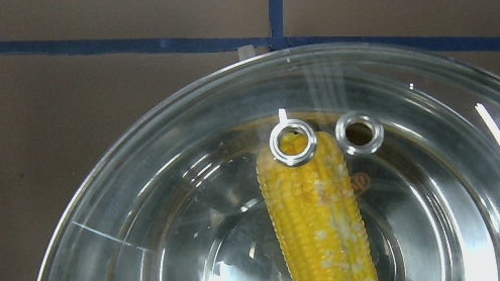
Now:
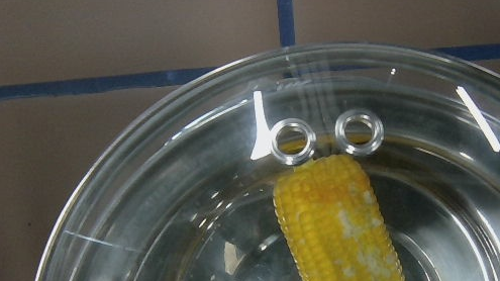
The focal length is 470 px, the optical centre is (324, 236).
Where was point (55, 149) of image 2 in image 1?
[49, 105]
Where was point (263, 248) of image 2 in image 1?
[243, 210]
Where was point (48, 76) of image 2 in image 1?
[45, 35]
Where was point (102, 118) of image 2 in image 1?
[96, 79]
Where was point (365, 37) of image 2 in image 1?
[348, 21]
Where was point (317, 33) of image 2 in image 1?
[304, 14]
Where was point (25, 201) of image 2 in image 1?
[18, 154]
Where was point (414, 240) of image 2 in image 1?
[380, 212]
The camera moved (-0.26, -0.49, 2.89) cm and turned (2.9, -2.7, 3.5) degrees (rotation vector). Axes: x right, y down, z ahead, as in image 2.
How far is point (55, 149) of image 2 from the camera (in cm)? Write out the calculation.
In image 1: (49, 105)
Lens distortion: small
Corrected for the turn = (49, 105) rotated by (-2.9, 2.7, -3.5) degrees = (74, 149)
Parallax in x = 74 − 55 = 19 px
Pixels from centre = 74 − 324 = -250 px
Depth = (focal length × move right − pixels from centre × move ahead) / parallax = (470 × (-0.26) − (-250) × 2.89) / 19 = (-122.2 − (-722.5)) / 19 = 600.3 / 19 = 31.6 cm
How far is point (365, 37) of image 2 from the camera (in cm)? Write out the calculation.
In image 1: (348, 21)
Lens distortion: small
Corrected for the turn = (348, 21) rotated by (-2.9, 2.7, -3.5) degrees = (357, 47)
Parallax in y = 47 − 37 = 10 px
Pixels from centre = 47 − 236 = -189 px
Depth = (focal length × move down − pixels from centre × move ahead) / parallax = (470 × (-0.49) − (-189) × 2.89) / 10 = (-230.3 − (-546.21)) / 10 = 315.91 / 10 = 31.6 cm
